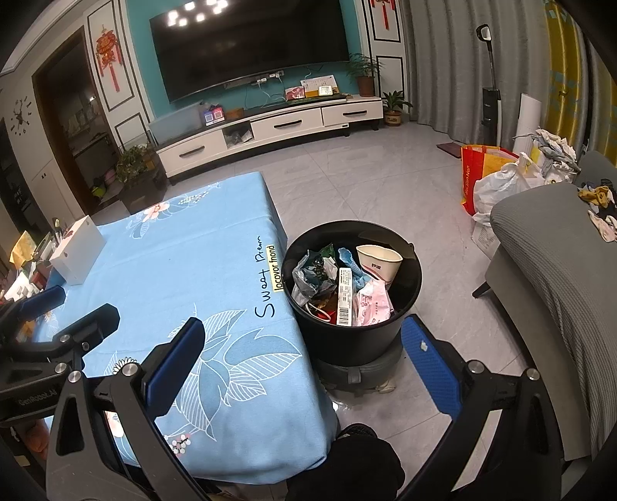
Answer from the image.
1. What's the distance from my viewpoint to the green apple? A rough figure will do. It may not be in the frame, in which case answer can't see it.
can't see it
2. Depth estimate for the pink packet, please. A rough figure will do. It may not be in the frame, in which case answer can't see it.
~0.4 m
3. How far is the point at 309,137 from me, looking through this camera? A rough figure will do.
~1.9 m
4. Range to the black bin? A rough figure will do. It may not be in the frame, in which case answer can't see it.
~0.4 m
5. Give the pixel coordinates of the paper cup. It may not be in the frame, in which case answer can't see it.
380,262
